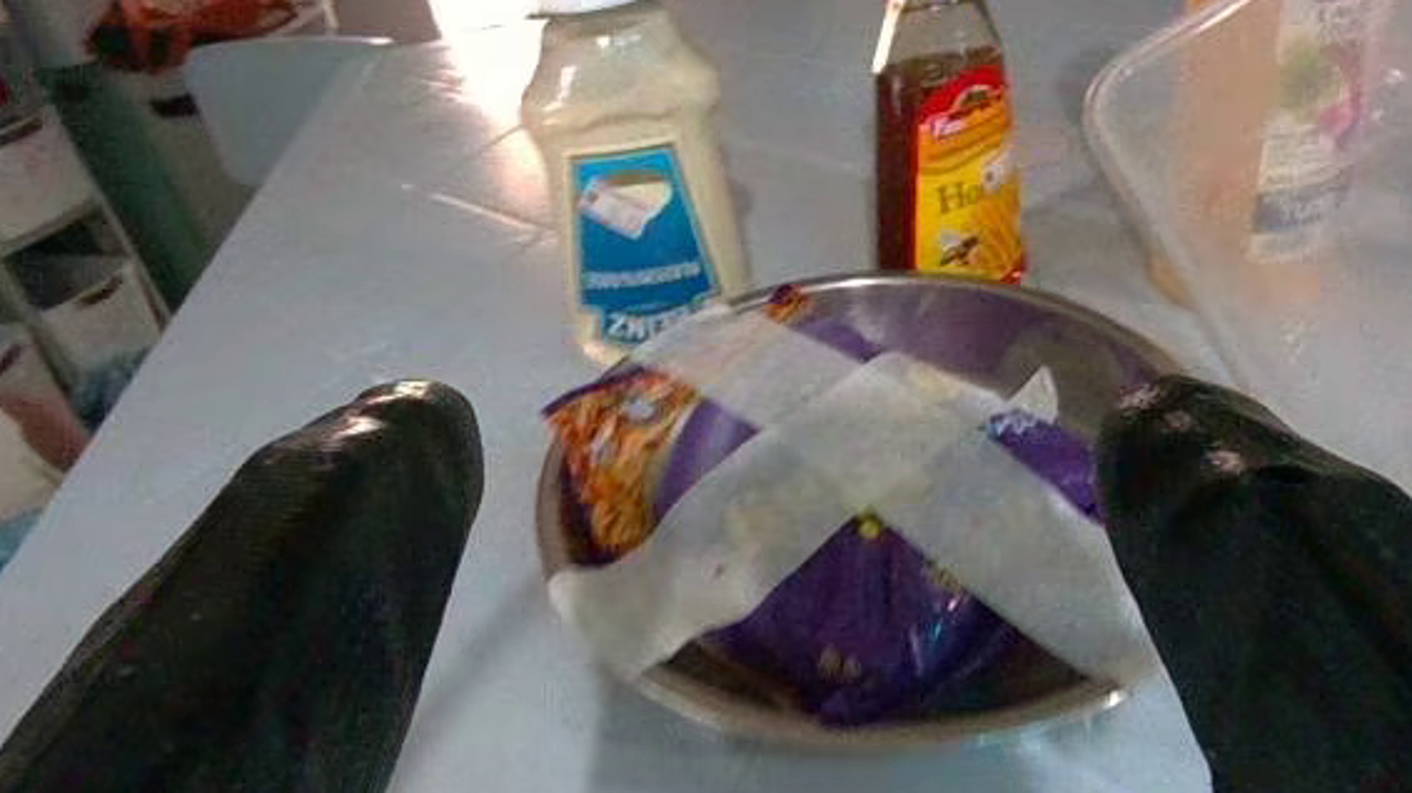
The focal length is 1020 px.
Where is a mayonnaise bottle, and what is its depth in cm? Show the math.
Position in the image: (617, 103)
Endpoints: (543, 151), (710, 110)
Apparent span = sqrt((710 - 543)**2 + (151 - 110)**2) = 172 px
Actual span ~ 5.2 cm
Depth = focal length * actual span / apparent span = 1020 * 5.2 / 172 = 30.8 cm
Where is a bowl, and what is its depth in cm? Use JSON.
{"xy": [906, 310], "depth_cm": 29.4}
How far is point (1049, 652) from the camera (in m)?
0.203
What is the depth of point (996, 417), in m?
0.248
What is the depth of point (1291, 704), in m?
0.071
